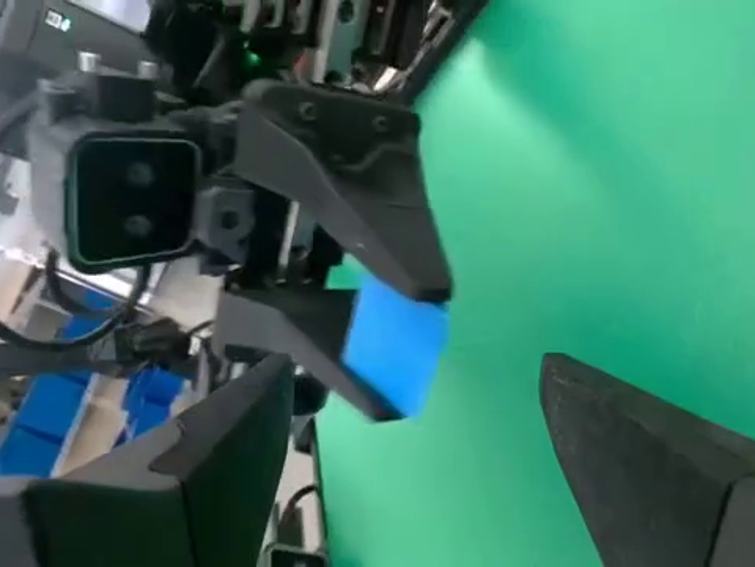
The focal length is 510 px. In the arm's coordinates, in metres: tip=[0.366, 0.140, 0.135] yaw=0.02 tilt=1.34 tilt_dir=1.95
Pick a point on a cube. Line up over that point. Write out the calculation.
Cube: at (392, 350)
Where the gripper would land: (744, 508)
Gap right in the image ≈ -0.009 m
Gap up in the image ≈ 0.012 m
Image right, in the arm's axes = (cos(yaw), sin(yaw)) = (cos(0.02), sin(0.02)) = (1.000, 0.020)
Image up, in the arm's axes = (-sin(yaw), cos(yaw)) = (-0.020, 1.000)
Move = gap right × image right + gap up × image up = -0.009 × (1.000, 0.020) + 0.012 × (-0.020, 1.000) = (-0.009, 0.012) m
New position = tip + move = (0.366, 0.140) + (-0.009, 0.012) = (0.357, 0.152) m
Length of the move = √((-0.009)² + 0.012²) = 0.015 m
Lined up already (within 0.02 m)? 0.015 < 0.02, so yes
